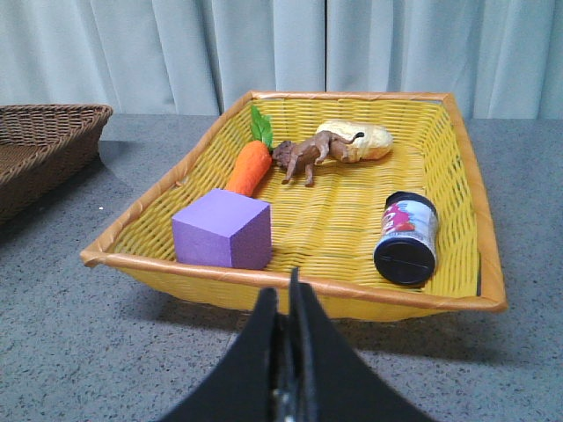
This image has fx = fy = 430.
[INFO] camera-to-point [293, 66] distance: 71.5 centimetres.
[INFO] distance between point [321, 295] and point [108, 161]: 46.7 centimetres.
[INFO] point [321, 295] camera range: 28.4 centimetres.
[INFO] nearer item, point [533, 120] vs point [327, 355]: Point [327, 355].
